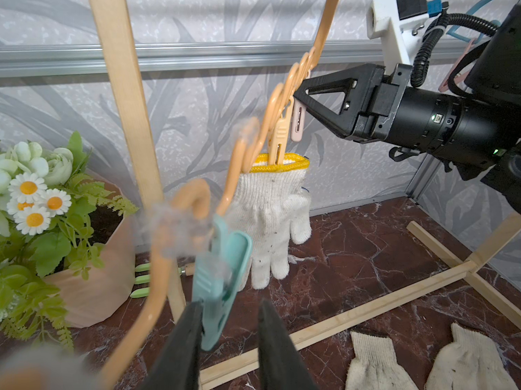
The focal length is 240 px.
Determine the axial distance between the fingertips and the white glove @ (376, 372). 14.3 centimetres ahead.
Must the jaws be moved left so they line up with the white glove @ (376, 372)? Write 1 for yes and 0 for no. 0
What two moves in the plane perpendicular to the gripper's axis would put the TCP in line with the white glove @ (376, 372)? Move 23.5 centimetres right and 33.8 centimetres down.
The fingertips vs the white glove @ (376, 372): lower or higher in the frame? In the frame, the fingertips appear higher than the white glove @ (376, 372).
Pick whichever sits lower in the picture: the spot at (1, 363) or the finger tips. The spot at (1, 363) is lower in the picture.
